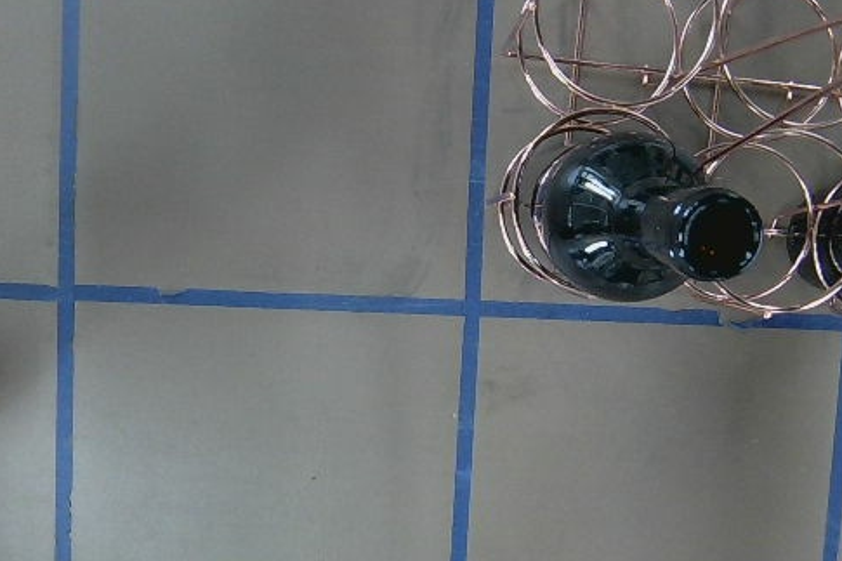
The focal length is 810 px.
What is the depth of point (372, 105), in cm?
48.0
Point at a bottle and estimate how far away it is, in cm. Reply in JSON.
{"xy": [631, 221], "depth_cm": 30.3}
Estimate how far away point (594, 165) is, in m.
0.33
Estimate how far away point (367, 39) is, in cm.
47.7
